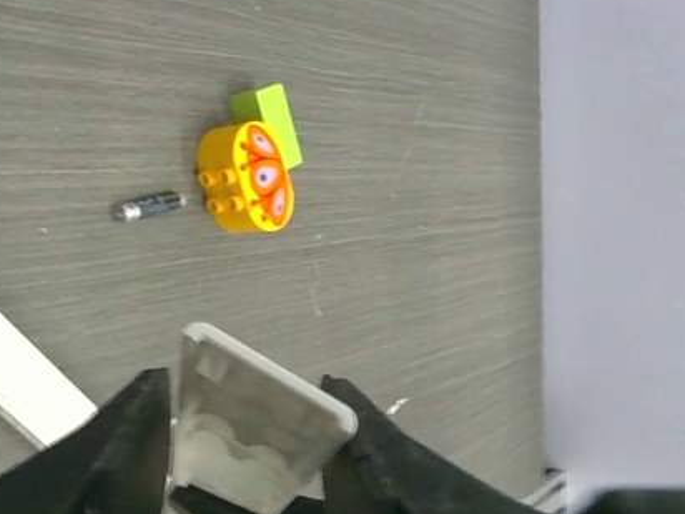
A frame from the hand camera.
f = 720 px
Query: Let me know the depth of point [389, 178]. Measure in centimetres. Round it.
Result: The camera is 57cm from point [389, 178].
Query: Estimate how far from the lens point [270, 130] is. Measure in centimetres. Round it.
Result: Roughly 42cm.
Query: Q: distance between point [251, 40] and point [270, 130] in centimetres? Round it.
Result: Best guess: 7cm.
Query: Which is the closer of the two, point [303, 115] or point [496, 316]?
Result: Closer: point [303, 115]
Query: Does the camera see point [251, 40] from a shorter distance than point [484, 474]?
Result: yes
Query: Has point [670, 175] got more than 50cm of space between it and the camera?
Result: yes
